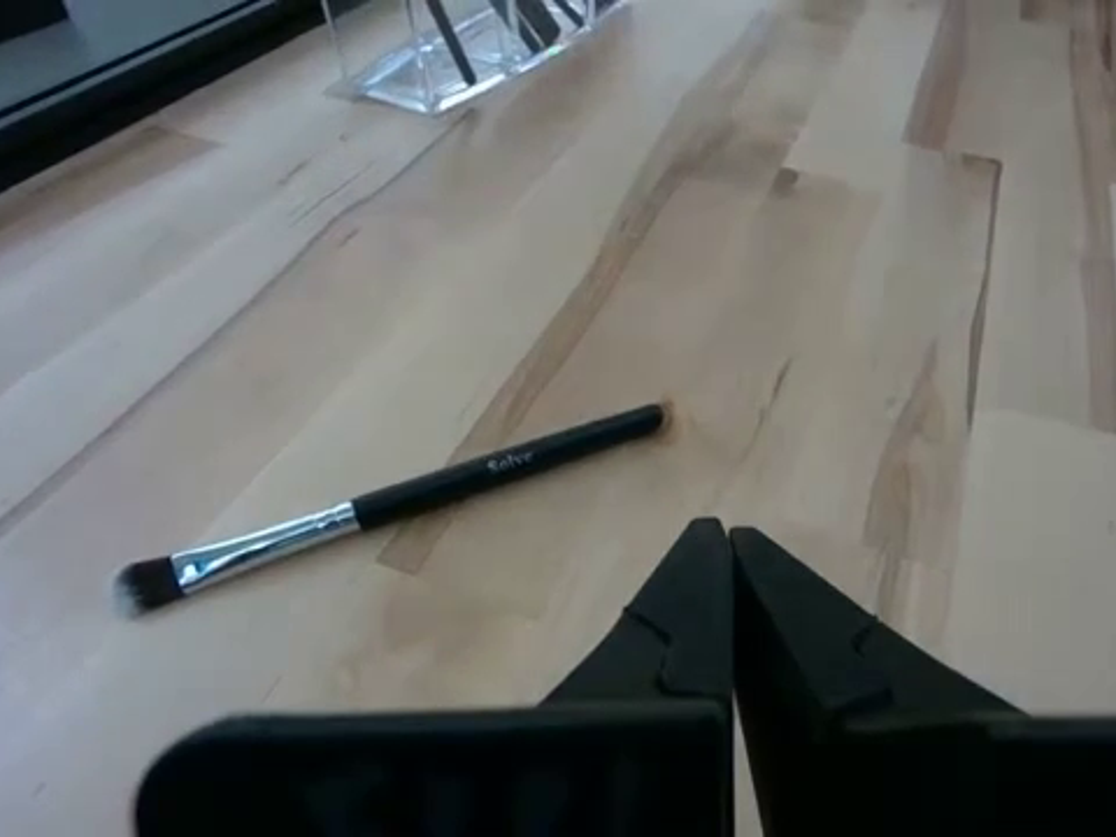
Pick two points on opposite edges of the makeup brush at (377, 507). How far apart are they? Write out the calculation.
True span ≈ 13.9 cm
Endpoints: (117, 595), (668, 411)
Span in the image = √((668 − 117)² + (595 − 411)²) = 581 px
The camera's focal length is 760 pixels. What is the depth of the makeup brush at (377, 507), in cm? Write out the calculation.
Depth = focal length × true span / span in the image = 760 × 13.9 / 581 = 18.2 cm
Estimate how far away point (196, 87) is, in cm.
34.8
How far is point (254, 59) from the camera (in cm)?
37.1
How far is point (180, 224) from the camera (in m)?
0.274
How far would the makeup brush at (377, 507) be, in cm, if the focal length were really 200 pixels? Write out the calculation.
Depth = focal length × true span / span in the image = 200 × 13.9 / 581 = 4.8 cm
